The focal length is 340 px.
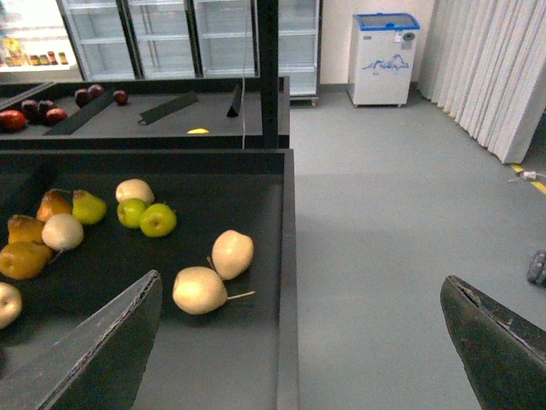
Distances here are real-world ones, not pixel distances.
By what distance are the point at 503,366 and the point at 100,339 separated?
8.9 centimetres

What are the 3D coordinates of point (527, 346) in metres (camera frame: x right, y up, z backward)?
(0.053, -0.029, -0.070)

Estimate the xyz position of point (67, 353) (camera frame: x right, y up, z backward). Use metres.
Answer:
(-0.041, -0.029, -0.067)

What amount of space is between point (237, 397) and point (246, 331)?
4.49 inches

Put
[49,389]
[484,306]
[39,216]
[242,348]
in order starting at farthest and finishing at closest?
[39,216] → [242,348] → [484,306] → [49,389]

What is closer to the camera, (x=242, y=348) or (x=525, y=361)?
(x=525, y=361)

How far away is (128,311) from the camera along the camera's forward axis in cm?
7.9

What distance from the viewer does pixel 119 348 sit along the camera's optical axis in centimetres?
7.6

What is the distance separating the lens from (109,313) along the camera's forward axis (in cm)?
7.8

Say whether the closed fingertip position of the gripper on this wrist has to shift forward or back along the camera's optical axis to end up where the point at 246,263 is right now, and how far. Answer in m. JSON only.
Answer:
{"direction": "forward", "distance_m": 0.561}

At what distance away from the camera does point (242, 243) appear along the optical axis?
0.67 m

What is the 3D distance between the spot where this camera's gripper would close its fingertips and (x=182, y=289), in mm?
509

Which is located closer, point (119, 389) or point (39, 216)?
point (119, 389)

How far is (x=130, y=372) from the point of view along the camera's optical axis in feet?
0.27

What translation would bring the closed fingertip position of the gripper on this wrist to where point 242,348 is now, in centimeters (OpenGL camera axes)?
(-5.7, -20.3, -45.0)

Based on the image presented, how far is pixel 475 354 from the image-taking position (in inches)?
3.34

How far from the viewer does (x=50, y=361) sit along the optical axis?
65mm

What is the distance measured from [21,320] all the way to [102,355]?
707 mm

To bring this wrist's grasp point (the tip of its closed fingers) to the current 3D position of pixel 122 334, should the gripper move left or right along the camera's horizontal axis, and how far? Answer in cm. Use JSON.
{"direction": "left", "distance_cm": 4.2}

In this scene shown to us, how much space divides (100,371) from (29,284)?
775mm

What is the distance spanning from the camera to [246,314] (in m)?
0.60

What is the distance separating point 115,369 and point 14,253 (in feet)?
2.50

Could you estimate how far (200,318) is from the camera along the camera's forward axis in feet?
1.96

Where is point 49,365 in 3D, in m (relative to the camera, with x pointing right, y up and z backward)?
(-0.043, -0.030, -0.064)

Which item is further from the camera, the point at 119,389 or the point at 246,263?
the point at 246,263

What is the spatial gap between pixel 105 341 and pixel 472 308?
8.7 cm

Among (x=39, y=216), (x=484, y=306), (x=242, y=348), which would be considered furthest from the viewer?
(x=39, y=216)
